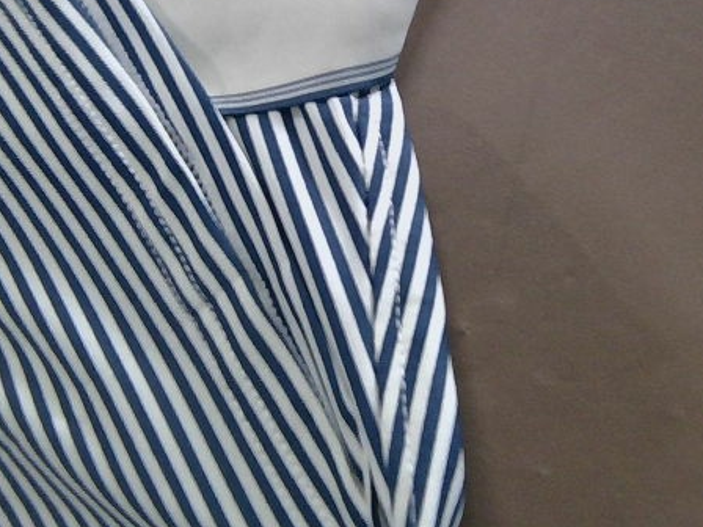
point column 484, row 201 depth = 8 inches
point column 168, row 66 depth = 8 inches
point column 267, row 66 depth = 7 inches
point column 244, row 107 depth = 7 inches
